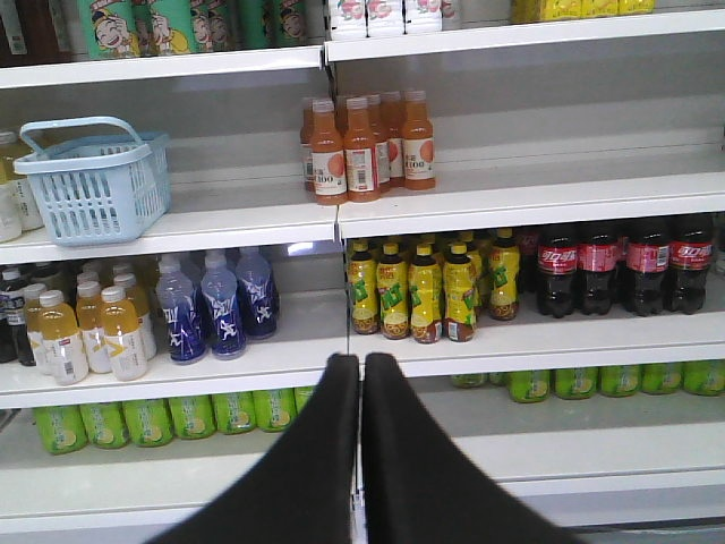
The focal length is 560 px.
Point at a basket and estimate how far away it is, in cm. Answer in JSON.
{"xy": [102, 189], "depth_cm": 92.5}
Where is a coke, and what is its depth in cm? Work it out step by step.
Pixel: (557, 243)
Edge pixels: (539, 270), (575, 271)
Apparent size = √((575 − 539)² + (271 − 270)²) = 36 px
Actual size ≈ 7.2 cm
Distance = focal length × actual size / apparent size = 560 × 7.2 / 36 = 112.0 cm
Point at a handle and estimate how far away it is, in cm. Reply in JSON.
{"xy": [114, 121], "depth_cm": 90.9}
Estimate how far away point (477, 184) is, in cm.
116.3
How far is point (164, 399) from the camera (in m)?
1.279
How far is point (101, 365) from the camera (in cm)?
112.2
